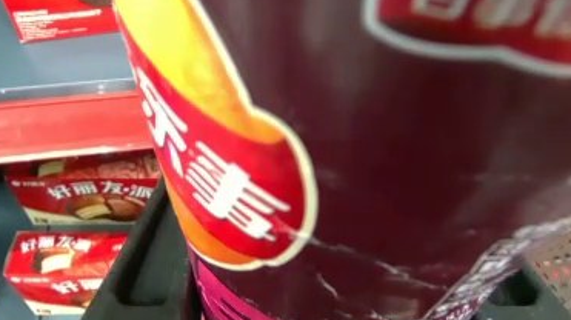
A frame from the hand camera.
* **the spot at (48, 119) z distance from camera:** 33.5 centimetres
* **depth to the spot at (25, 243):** 57.6 centimetres
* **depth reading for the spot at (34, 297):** 58.7 centimetres
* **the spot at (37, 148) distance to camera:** 34.5 centimetres
